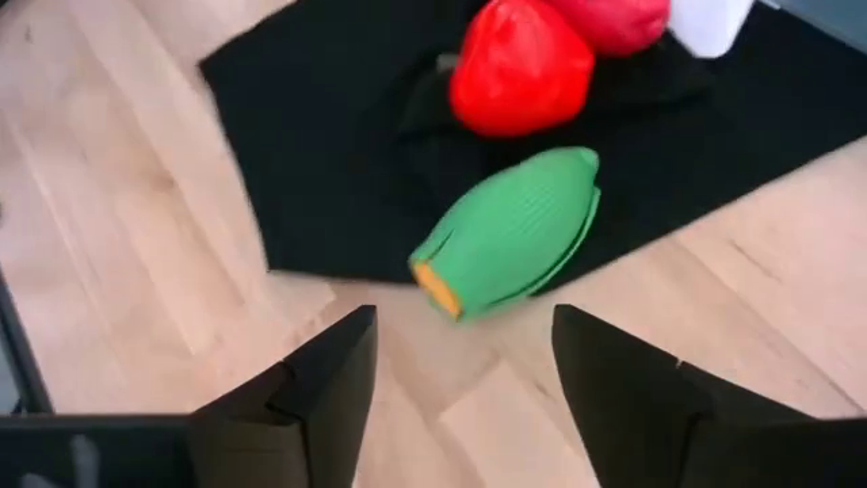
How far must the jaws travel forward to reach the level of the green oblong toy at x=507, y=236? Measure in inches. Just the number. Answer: 2.4
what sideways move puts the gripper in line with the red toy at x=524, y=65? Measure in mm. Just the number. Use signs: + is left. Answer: -27
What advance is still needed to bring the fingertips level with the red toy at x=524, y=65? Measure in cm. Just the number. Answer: 9.2
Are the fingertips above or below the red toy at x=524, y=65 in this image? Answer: Below.
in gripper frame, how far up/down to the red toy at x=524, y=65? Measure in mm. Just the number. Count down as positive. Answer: -62
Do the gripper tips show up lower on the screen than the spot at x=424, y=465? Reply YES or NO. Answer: NO.
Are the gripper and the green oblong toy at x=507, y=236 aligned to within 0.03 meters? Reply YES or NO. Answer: YES.
